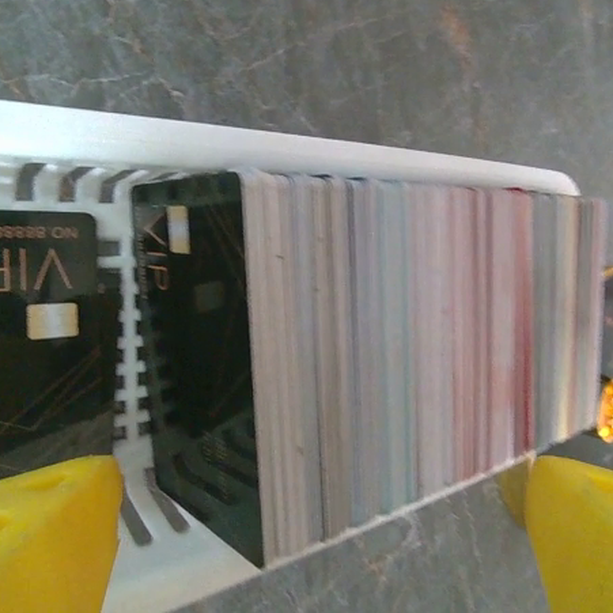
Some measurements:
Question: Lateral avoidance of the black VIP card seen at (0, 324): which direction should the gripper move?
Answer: right

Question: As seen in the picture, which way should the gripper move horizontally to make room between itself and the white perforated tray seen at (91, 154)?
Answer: right

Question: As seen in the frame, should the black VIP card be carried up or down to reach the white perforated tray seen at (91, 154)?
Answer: up

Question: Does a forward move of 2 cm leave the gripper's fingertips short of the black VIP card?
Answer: yes

